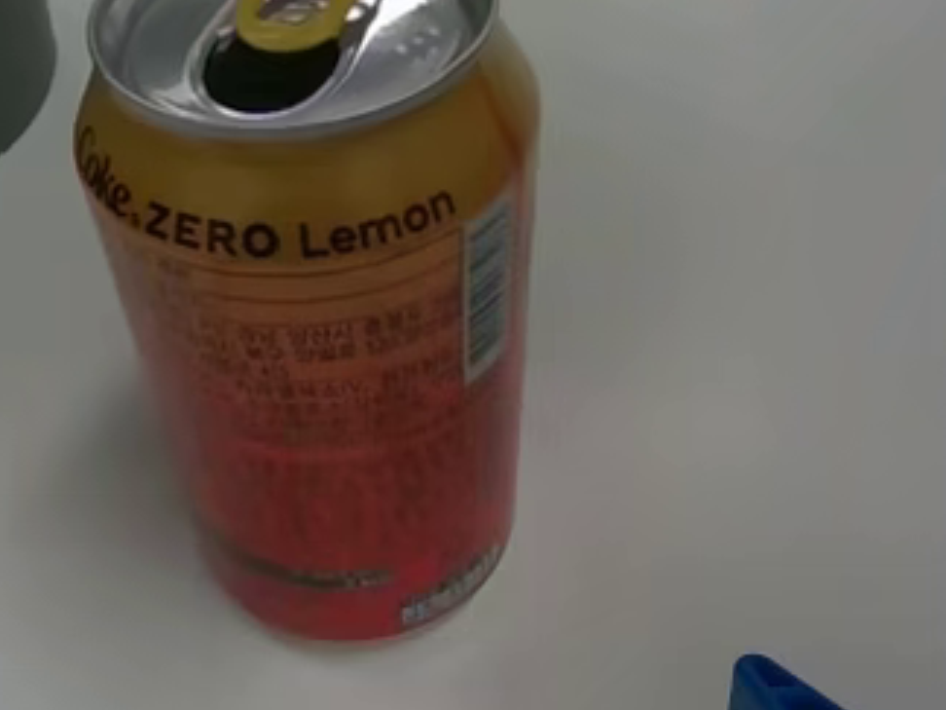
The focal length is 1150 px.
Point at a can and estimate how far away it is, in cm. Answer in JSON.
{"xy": [322, 305], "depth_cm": 14.9}
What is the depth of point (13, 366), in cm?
28.4
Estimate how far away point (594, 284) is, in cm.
28.5
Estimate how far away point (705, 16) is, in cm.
35.6
